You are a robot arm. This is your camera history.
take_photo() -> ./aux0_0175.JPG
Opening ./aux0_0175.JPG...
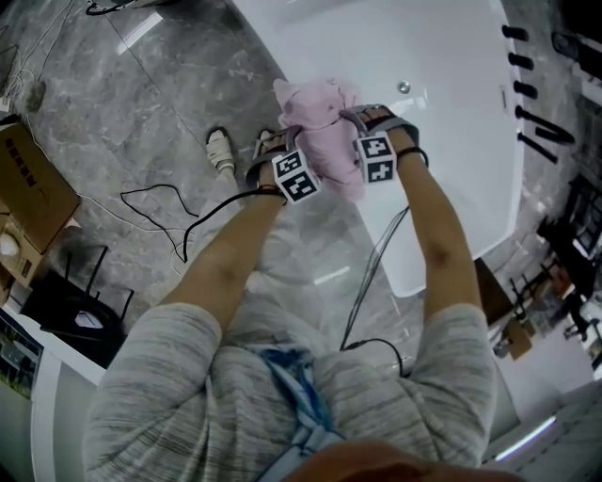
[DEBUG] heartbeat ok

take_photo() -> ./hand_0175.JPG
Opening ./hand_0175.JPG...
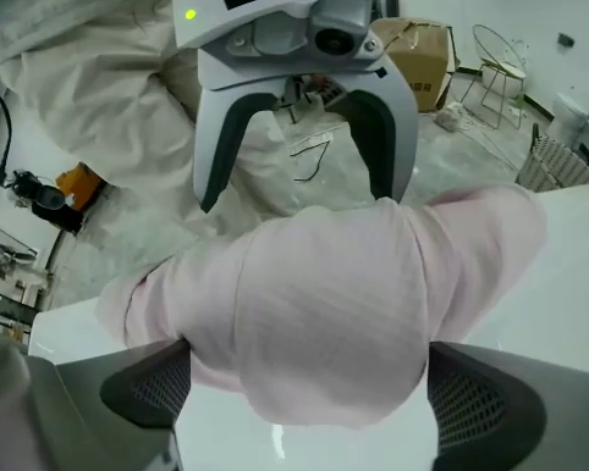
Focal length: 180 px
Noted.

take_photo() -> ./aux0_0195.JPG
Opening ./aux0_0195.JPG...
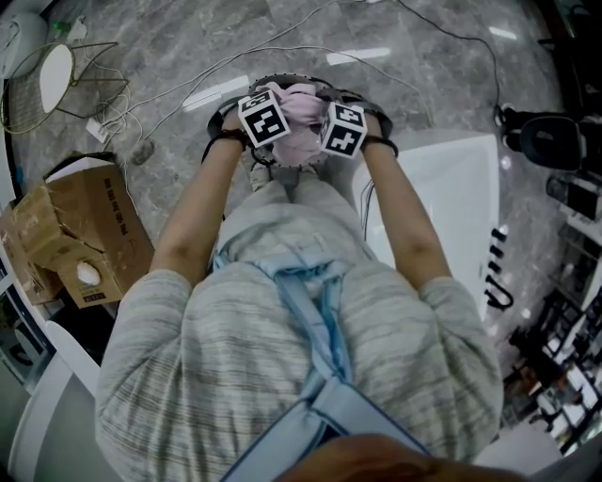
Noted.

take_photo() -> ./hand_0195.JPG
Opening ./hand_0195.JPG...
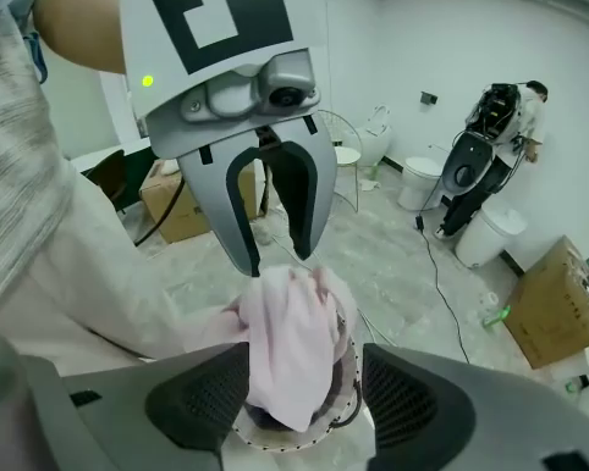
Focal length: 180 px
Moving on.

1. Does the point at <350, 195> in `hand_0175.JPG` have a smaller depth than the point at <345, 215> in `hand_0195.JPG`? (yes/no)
yes
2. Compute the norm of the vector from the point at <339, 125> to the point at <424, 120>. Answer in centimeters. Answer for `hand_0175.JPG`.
62.4 centimeters
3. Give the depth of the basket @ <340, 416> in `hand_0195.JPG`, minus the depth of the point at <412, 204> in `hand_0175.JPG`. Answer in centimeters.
-42.3 centimeters
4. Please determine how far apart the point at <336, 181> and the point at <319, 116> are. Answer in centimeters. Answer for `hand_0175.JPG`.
76.6 centimeters
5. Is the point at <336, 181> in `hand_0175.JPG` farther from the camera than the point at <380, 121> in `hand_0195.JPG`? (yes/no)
no
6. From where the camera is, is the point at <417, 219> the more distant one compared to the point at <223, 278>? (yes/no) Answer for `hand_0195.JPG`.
yes
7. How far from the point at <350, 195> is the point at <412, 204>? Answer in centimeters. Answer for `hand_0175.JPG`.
29.1 centimeters
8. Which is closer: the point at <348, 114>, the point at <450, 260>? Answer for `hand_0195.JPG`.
the point at <450, 260>
